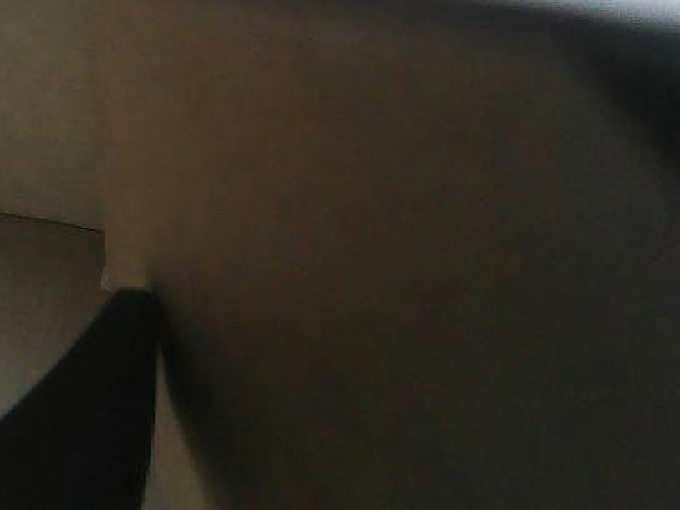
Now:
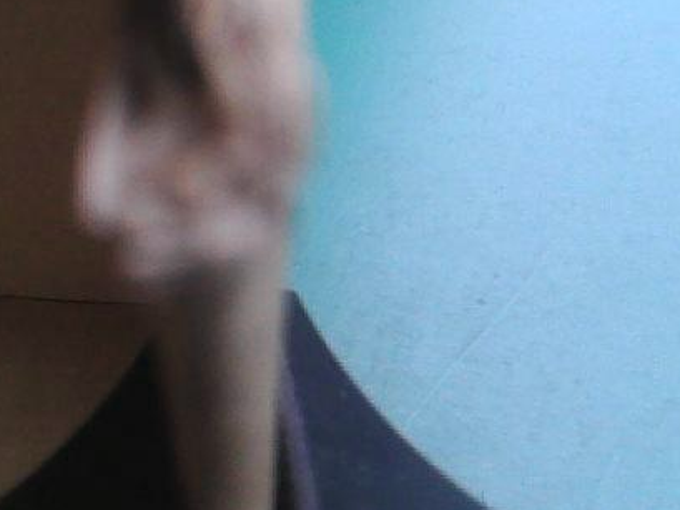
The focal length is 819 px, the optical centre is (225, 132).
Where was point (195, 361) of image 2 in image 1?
on the gripper
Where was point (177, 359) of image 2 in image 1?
on the gripper
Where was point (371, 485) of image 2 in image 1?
on the gripper
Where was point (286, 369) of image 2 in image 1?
on the gripper
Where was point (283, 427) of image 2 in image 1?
on the gripper
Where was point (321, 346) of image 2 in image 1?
on the gripper
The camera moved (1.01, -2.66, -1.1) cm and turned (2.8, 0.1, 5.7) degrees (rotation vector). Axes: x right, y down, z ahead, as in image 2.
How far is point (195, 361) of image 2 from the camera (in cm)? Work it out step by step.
In image 1: it moves with the camera, so can't triangulate
Depth ≈ 9.6 cm
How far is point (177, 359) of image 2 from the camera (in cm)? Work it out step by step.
In image 1: it moves with the camera, so can't triangulate
Depth ≈ 9.6 cm
